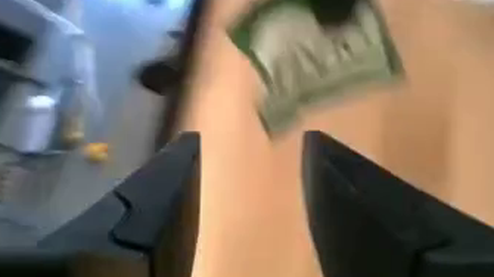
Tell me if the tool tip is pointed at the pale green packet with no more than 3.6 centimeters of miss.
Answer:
yes
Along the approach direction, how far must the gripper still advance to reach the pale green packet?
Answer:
3.9 centimeters ahead.
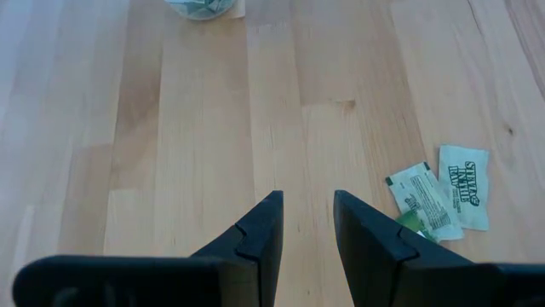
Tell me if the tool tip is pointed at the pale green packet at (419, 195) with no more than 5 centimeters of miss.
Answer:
no
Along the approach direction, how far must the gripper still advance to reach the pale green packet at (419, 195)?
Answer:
8.6 centimeters ahead.
